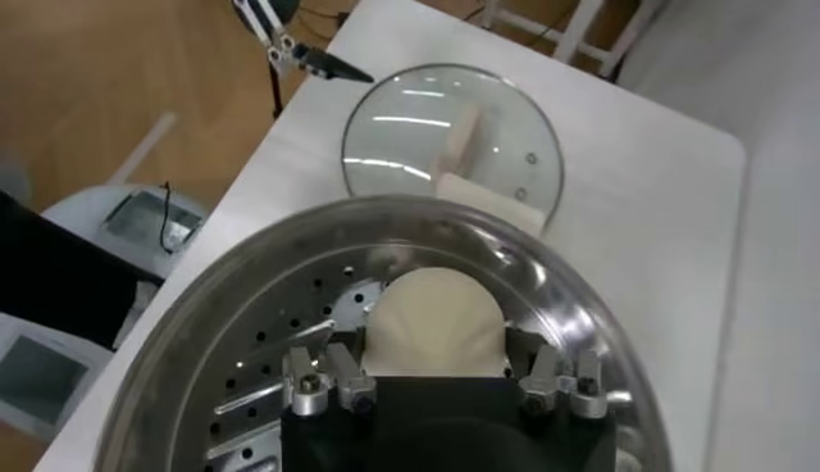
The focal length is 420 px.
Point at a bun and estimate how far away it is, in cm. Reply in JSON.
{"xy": [436, 318], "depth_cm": 22.9}
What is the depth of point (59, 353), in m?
0.861
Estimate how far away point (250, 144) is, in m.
1.370
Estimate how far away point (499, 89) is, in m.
0.573
